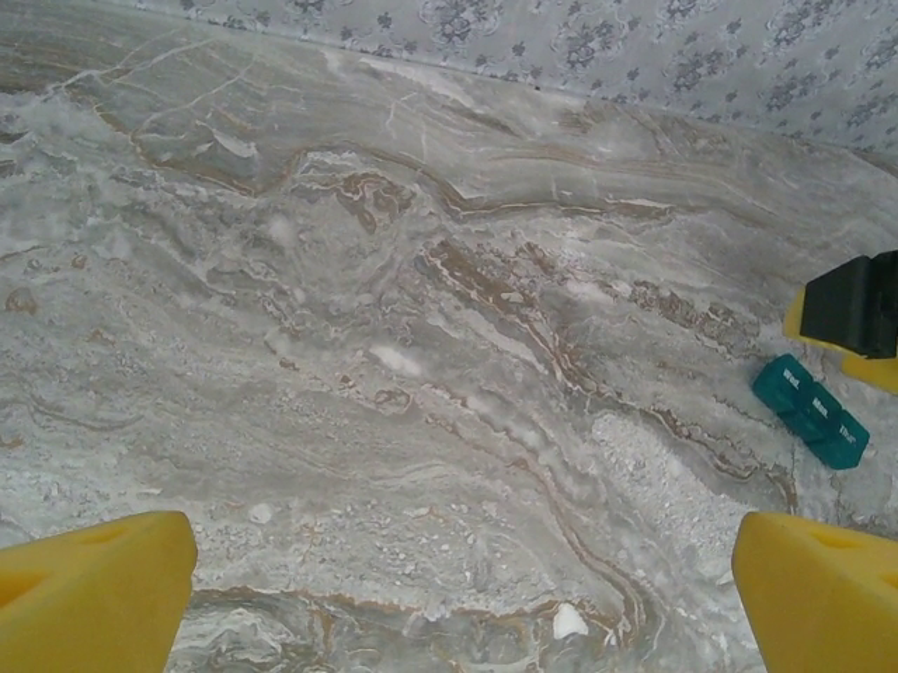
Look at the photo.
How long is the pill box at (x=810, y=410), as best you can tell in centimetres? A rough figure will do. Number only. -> 9
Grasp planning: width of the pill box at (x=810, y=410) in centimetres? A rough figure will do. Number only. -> 4
